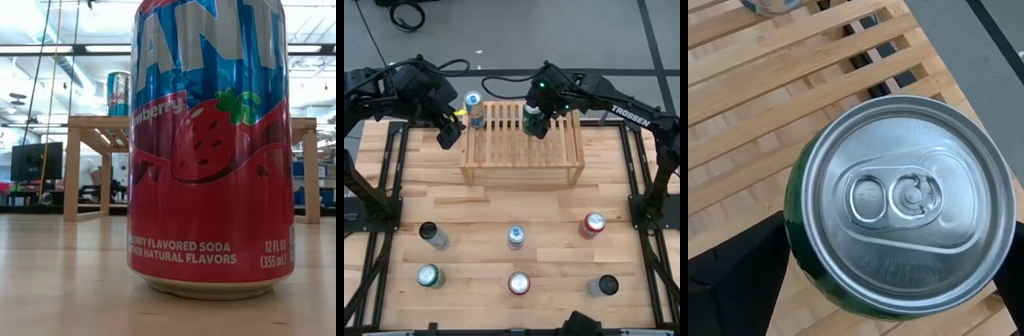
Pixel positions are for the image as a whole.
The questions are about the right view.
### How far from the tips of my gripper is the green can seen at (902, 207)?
1.3 in

